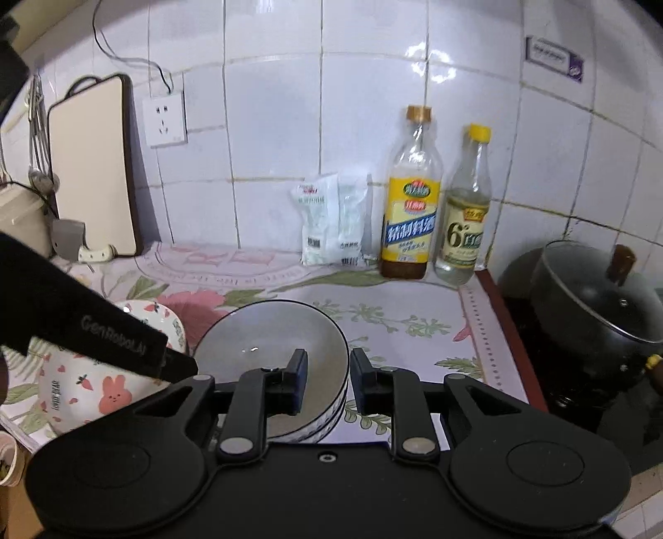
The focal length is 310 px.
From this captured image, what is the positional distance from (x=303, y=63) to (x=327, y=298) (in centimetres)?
35.1

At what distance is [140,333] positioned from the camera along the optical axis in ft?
0.278

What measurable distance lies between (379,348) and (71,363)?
38.5 centimetres

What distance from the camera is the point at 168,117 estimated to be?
1.371ft

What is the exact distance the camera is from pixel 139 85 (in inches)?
15.20

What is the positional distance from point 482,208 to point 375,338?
24.2 cm

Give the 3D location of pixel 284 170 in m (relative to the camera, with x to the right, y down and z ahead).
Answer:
(-0.068, -0.186, 0.467)

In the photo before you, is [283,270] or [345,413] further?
[283,270]

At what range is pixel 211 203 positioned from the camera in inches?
20.29

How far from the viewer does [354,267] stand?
49.7 centimetres

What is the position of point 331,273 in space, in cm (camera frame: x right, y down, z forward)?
(0.8, -2.2, 48.4)

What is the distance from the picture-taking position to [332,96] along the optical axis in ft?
1.278

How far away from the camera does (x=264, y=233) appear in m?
0.537

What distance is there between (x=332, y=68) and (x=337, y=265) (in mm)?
311

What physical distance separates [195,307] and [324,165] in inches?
11.33

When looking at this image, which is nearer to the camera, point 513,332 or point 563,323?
point 563,323

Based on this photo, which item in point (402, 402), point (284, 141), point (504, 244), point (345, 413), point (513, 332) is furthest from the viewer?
point (504, 244)

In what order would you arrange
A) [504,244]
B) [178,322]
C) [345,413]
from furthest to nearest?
[504,244], [178,322], [345,413]

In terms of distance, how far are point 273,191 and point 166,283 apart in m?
0.233

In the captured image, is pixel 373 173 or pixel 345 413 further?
pixel 373 173

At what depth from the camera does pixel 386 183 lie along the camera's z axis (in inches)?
18.02

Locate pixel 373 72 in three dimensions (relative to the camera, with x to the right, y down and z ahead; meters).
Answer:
(0.067, -0.306, 0.360)

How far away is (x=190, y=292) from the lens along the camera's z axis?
0.442 m
